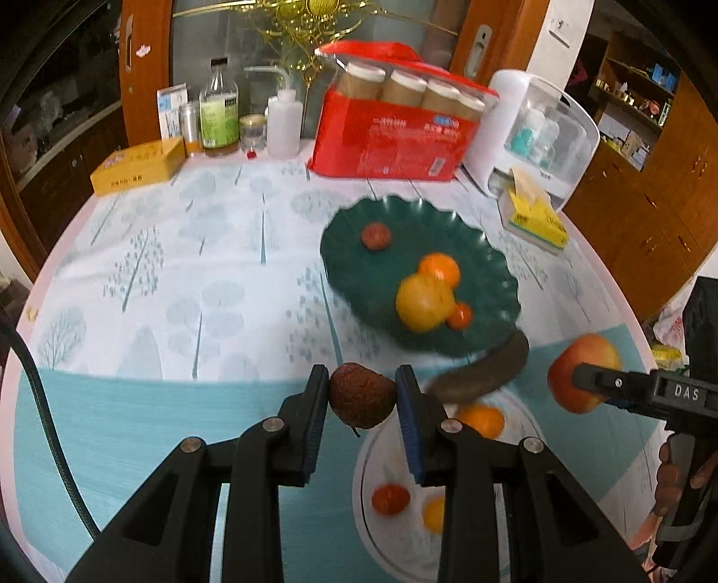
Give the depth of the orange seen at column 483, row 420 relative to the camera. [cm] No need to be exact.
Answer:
19
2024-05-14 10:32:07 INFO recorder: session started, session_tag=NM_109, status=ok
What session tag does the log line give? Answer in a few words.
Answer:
NM_109
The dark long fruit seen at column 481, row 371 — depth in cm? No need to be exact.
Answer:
22
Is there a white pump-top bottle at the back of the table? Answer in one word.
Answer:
Yes
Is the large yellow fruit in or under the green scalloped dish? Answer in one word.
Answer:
In
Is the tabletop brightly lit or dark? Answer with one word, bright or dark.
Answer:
Bright
